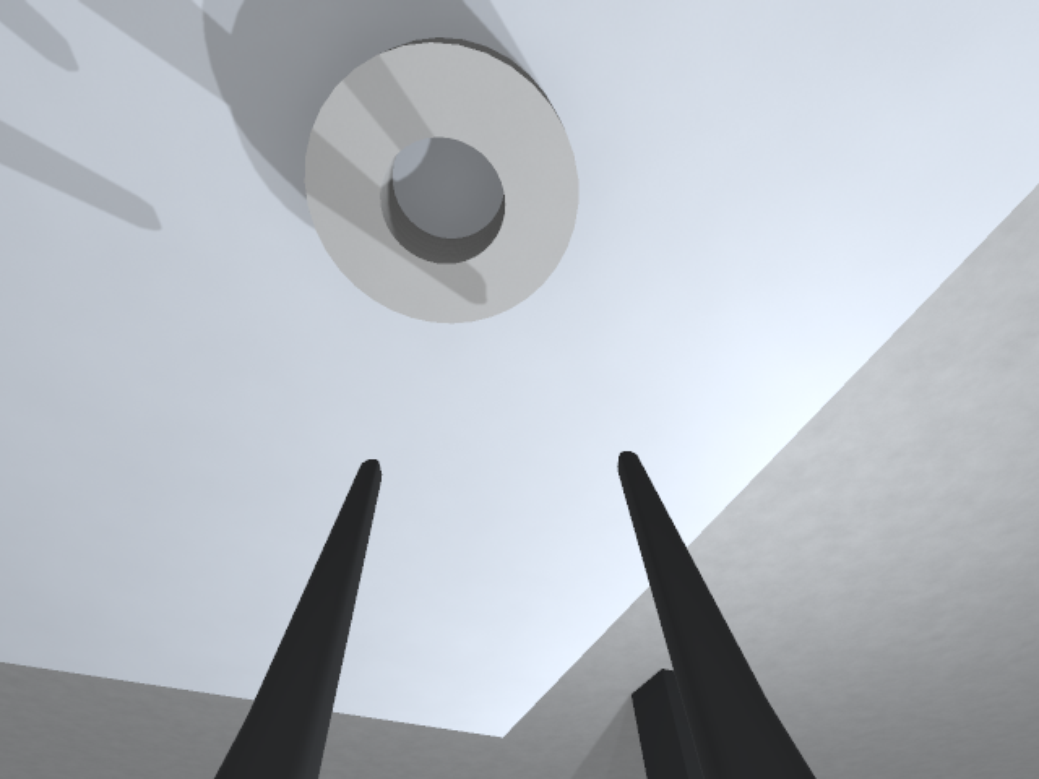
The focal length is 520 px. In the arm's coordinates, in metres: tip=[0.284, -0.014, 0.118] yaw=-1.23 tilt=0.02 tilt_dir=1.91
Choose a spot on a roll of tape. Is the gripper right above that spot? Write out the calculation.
Roll of tape: pixel (471, 114)
Going straight down, the gripper lands at: (499, 347)
Offset right in the picture ~ -0.005 m
Offset up in the picture ~ 0.076 m
Picture right, in the arm's axes = (cos(yaw), sin(yaw)) = (cos(-1.23), sin(-1.23)) = (0.334, -0.942)
Picture up, in the arm's axes = (-sin(yaw), cos(yaw)) = (0.942, 0.334)
Move = offset right * picture right + offset up * picture up = -0.005 * (0.334, -0.942) + 0.076 * (0.942, 0.334) = (0.070, 0.030) m
Goal = tip + move = (0.284, -0.014) + (0.070, 0.030) = (0.354, 0.016) m
Distance to move = sqrt(0.070**2 + 0.030**2) = 0.076 m
Lined up (within 0.02 m)? 0.076 >= 0.02, so no
